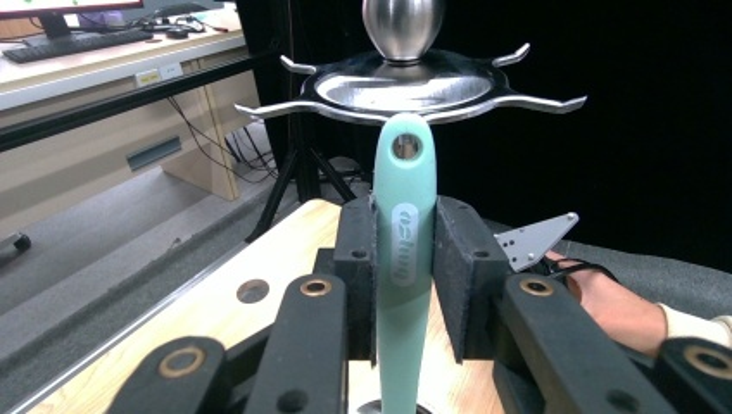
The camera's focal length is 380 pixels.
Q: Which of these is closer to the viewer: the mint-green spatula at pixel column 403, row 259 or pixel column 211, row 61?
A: the mint-green spatula at pixel column 403, row 259
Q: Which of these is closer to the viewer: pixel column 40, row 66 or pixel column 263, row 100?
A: pixel column 40, row 66
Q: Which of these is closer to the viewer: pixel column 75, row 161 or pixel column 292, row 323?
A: pixel column 292, row 323
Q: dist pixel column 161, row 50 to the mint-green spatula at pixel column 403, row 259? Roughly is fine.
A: 1.6 metres
